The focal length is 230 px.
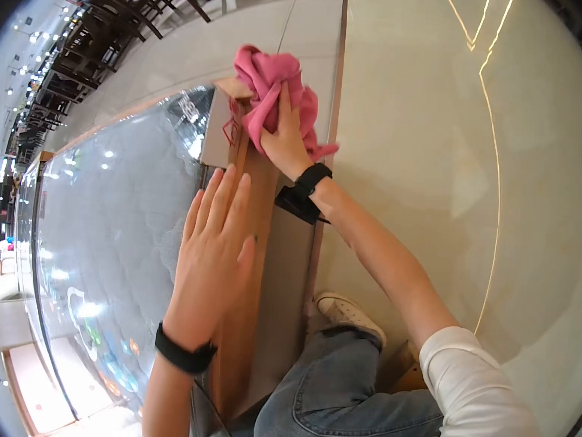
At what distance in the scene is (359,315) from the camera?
0.56 m

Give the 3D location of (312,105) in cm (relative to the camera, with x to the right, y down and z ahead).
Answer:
(3.6, -20.3, 38.0)

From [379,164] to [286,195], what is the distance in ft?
1.35

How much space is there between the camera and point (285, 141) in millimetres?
300

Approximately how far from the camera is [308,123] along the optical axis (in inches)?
15.15

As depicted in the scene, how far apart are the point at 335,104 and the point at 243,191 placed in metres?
0.63

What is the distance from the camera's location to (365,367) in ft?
1.03

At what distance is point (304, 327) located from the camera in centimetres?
66.0

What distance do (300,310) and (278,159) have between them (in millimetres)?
514

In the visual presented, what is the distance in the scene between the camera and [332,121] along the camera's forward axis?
69.9 cm

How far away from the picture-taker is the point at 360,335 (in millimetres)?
463

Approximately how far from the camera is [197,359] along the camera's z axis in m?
0.17

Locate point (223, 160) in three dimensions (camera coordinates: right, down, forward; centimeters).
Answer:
(-9.0, -7.9, 29.4)

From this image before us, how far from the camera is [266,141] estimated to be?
0.30m

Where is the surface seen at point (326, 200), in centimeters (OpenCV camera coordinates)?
(4.5, -2.3, 29.8)
